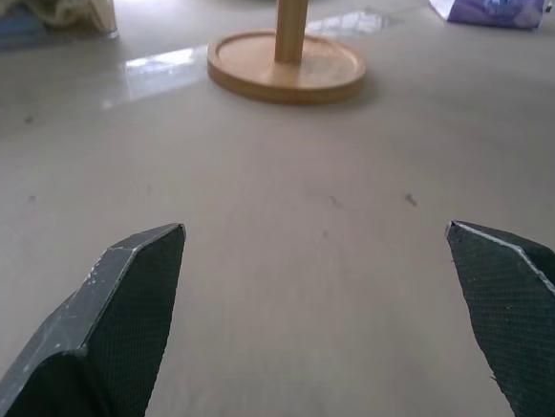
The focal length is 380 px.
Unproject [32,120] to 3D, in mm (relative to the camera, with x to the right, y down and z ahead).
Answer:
(-146, -52, 226)

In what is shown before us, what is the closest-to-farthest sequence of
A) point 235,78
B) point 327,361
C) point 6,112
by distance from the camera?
point 327,361, point 6,112, point 235,78

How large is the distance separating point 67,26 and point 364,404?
377 mm

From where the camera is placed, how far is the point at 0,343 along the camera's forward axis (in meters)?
0.119

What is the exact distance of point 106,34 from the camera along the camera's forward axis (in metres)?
0.351

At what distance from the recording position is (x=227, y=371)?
0.394ft

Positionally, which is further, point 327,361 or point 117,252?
point 327,361

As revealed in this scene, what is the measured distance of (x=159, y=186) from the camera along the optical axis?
0.618 ft

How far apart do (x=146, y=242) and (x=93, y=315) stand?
2.1 cm

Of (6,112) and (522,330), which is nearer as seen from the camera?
(522,330)

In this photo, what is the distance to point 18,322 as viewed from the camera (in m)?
0.126

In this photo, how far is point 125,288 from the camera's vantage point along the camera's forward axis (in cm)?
6.8

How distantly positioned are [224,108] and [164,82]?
61 millimetres

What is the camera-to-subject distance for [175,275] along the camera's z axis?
0.094 meters

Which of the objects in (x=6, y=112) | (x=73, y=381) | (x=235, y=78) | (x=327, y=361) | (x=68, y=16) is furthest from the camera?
(x=68, y=16)

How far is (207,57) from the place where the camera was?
1.002 feet

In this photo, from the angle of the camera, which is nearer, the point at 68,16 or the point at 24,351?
the point at 24,351

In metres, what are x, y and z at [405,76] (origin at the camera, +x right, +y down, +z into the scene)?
(0.114, -0.117, 0.333)

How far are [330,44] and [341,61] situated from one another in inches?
1.49

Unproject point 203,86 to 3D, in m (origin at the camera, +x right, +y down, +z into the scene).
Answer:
(-0.055, -0.092, 0.285)

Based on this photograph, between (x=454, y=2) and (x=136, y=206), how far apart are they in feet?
1.627

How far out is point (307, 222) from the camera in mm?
177

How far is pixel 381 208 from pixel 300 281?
6.5 cm
